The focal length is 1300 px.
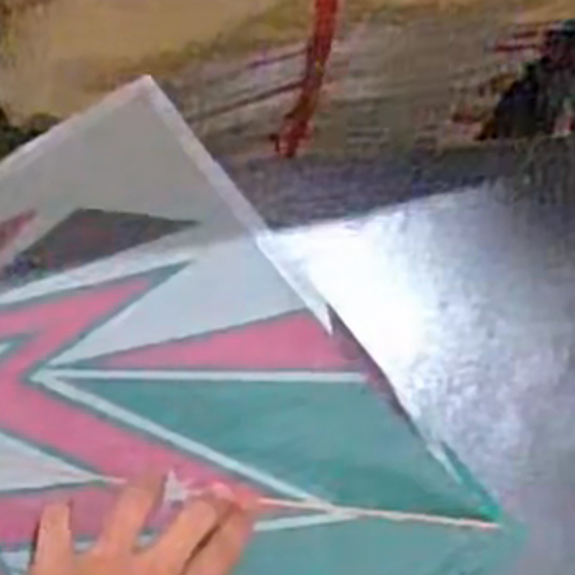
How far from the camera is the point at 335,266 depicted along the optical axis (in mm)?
712

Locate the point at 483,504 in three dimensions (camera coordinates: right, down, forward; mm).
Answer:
(103, 114, 682)

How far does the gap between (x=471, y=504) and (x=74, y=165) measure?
280mm

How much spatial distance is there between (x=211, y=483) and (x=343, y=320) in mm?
113

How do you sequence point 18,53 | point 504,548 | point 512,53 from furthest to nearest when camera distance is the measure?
point 512,53 → point 18,53 → point 504,548

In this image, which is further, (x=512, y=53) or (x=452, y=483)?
(x=512, y=53)

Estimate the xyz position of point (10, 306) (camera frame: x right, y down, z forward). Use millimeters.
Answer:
(-148, 10, 697)

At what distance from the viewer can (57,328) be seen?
69.7cm

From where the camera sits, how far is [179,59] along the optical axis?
0.859 metres

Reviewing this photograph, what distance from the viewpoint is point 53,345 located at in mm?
694

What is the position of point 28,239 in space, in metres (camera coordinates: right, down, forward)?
(-0.140, -0.026, 0.707)

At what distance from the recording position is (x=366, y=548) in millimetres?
676

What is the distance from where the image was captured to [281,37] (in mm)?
873

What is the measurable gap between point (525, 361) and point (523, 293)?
0.038 m

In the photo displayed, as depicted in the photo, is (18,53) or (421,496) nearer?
(421,496)

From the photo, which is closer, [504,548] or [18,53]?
[504,548]

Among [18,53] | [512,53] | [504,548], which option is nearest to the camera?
[504,548]

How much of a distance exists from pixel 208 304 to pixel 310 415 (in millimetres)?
81

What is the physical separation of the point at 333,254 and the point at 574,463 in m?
0.170

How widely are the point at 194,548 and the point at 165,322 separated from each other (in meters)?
0.136

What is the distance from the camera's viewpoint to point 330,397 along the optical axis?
0.693m

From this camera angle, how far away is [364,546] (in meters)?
0.676

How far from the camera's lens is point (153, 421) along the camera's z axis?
27.13 inches
